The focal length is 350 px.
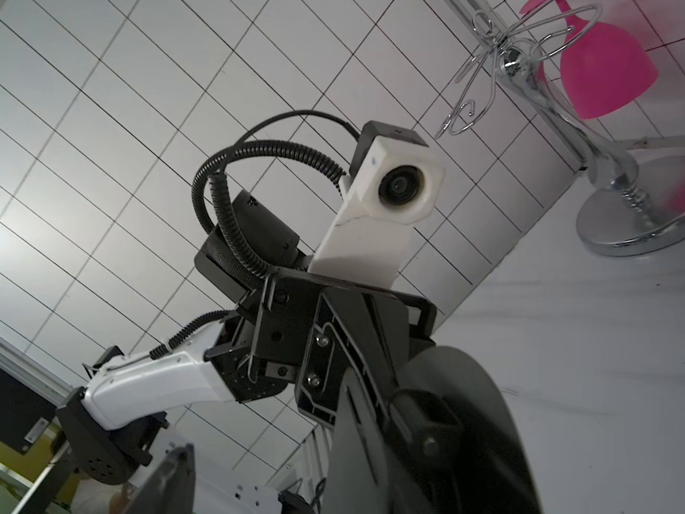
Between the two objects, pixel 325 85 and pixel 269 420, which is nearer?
pixel 325 85

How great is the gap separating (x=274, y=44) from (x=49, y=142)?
430mm

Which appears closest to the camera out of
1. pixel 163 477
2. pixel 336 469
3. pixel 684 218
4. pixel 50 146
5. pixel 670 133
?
pixel 163 477

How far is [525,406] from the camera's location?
19.43 inches

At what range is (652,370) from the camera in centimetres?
42.5

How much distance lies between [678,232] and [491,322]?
9.33 inches

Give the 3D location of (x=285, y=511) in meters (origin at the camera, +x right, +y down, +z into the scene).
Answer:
(-0.077, 0.313, 0.449)

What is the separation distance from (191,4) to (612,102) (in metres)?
0.633

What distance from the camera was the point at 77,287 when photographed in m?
0.592

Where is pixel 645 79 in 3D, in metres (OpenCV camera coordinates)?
(0.365, -0.204, 0.516)

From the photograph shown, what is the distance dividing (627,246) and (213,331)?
1.760ft

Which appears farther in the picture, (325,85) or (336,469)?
(325,85)

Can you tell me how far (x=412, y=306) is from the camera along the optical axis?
0.212 m

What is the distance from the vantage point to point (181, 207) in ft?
2.013

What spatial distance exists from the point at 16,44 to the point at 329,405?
0.749 m

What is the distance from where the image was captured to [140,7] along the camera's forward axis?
0.540 meters

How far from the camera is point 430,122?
27.39 inches

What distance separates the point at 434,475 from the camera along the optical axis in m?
0.086

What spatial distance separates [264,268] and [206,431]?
0.669 metres

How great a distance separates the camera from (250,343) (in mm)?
275

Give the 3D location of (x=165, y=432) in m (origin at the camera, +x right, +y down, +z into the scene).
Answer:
(-0.216, 0.200, 0.390)

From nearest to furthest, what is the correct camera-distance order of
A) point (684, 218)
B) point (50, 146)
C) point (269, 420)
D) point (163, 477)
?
point (163, 477)
point (684, 218)
point (50, 146)
point (269, 420)

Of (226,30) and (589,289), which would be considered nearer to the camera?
(589,289)
